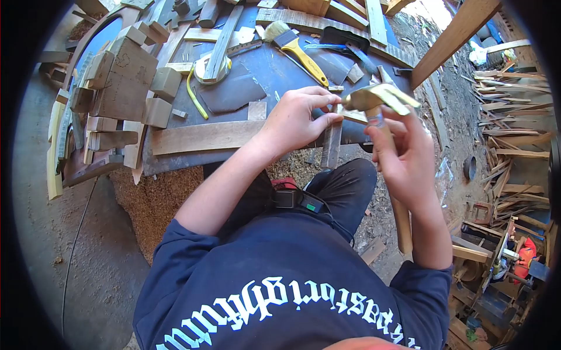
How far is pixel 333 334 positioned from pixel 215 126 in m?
0.34

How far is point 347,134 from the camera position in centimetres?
33.1

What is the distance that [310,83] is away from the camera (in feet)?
1.02

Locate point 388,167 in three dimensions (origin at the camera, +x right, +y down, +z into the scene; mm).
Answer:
(118, -14, 188)

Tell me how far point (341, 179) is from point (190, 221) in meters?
0.52

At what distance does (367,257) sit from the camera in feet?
4.04

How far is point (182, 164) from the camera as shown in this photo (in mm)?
300

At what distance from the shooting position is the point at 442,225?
193mm

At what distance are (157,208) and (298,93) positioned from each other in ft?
3.58

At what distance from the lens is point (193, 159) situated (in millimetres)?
299

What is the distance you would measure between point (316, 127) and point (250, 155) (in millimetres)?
105

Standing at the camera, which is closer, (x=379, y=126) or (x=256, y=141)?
(x=379, y=126)

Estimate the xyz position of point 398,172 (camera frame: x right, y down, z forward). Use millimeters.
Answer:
(128, -7, 182)

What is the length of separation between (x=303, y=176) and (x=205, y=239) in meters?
0.86

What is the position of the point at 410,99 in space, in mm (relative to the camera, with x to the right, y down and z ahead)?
(129, -85, 145)

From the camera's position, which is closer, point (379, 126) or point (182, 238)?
point (379, 126)

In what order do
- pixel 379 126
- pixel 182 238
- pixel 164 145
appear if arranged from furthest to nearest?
pixel 164 145, pixel 182 238, pixel 379 126

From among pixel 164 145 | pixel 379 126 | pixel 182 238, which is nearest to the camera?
pixel 379 126

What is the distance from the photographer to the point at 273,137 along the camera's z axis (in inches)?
9.77

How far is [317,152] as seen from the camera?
1066 mm

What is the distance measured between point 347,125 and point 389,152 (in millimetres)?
157

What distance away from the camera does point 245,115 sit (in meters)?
0.30
